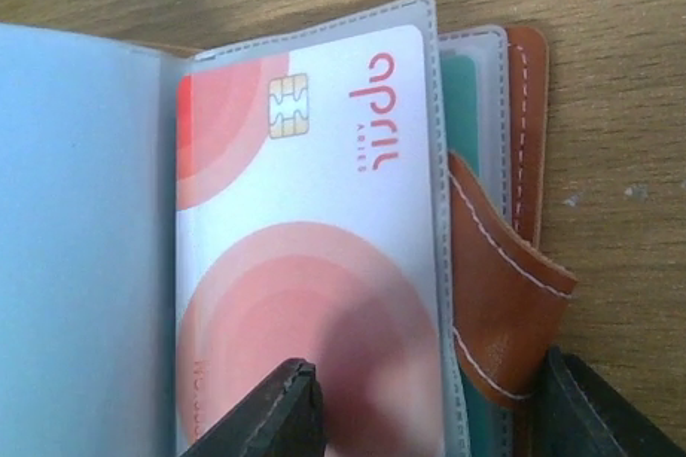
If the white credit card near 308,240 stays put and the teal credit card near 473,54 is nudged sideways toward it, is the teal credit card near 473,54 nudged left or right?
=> Left
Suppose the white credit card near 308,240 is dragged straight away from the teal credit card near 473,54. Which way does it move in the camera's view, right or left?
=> Left
